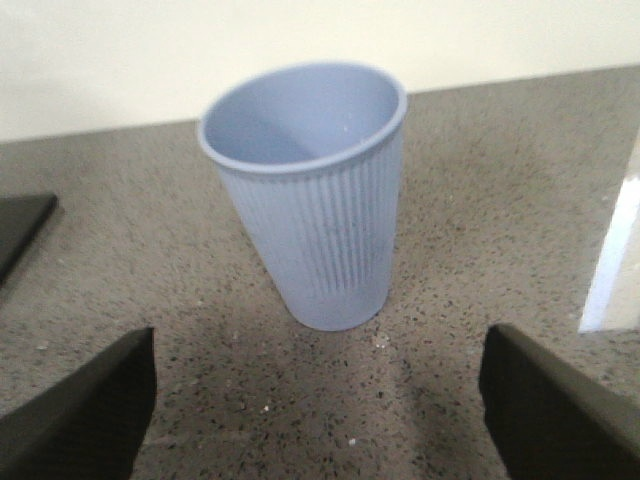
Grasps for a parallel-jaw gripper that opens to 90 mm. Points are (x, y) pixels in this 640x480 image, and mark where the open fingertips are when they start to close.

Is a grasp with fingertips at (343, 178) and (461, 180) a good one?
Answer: Yes

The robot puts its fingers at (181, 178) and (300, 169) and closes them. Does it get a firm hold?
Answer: Yes

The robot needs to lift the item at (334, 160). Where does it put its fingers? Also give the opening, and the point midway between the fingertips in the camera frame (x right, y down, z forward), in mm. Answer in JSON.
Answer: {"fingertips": [[209, 184], [415, 152]], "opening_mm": 90, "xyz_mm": [-6, -26, 211]}

